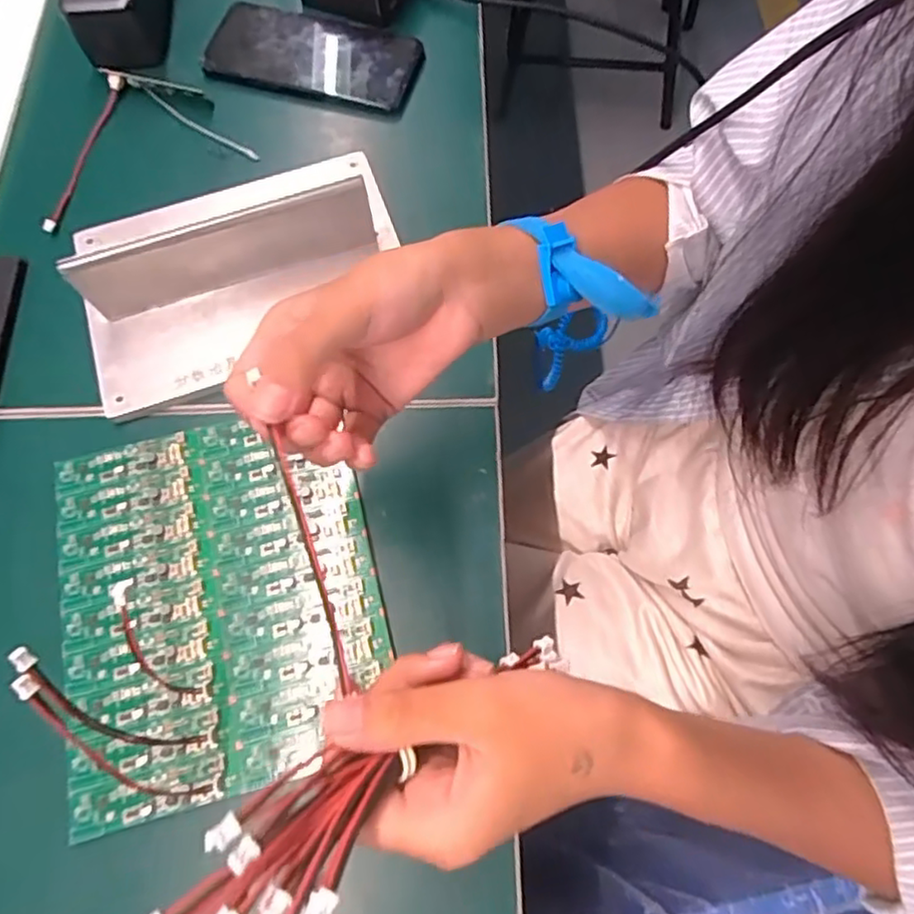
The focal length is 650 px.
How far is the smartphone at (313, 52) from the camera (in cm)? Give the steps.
Edges: (211, 36), (416, 78)
Physical size parallel to the image plane ≈ 15.9 cm
Apparent size = √((416 - 211)² + (78 - 36)²) = 209 px
Distance = focal length · physical size / apparent size = 650 · 15.9 / 209 = 49.4 cm
